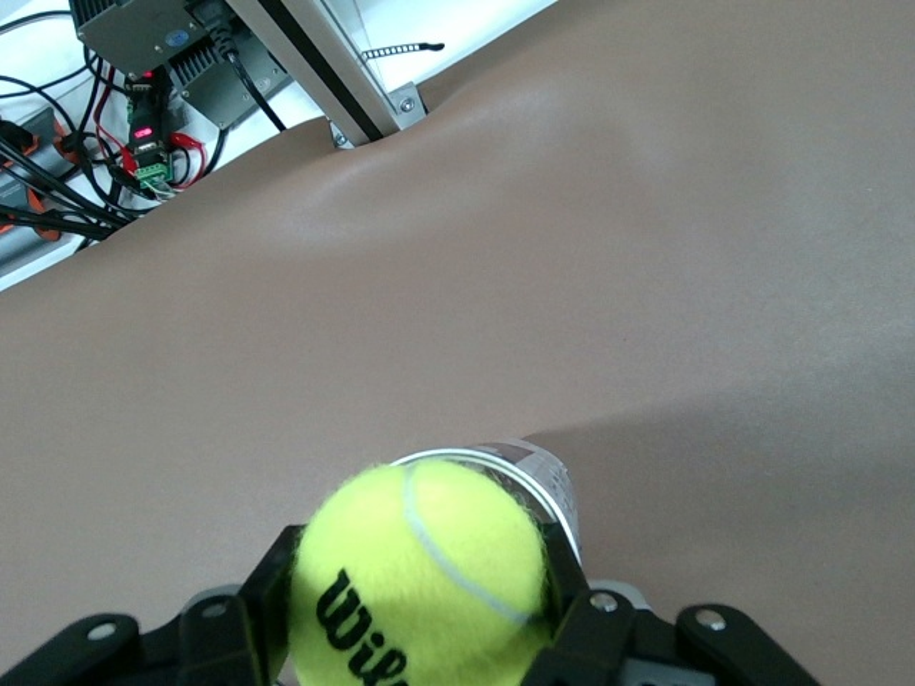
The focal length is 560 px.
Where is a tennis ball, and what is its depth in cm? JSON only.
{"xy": [418, 585], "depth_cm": 11.0}
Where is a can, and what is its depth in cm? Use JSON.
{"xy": [522, 468], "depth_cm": 17.9}
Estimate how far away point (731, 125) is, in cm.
36.6
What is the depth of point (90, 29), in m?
0.407
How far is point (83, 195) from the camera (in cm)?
52.7
